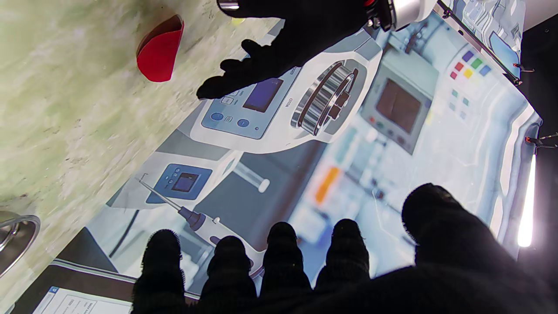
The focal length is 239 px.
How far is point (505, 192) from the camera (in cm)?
90.3
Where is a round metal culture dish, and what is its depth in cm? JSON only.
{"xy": [13, 237], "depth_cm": 23.5}
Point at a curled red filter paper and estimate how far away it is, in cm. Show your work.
Position in the image: (159, 50)
Edge pixels: (149, 80), (165, 20)
Apparent size = √((165 - 149)² + (80 - 20)²) = 62 px
Real size ≈ 6.9 cm
Depth = focal length · real size / apparent size = 239 · 6.9 / 62 = 26.6 cm
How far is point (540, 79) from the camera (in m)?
2.760
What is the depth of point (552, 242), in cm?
91.3
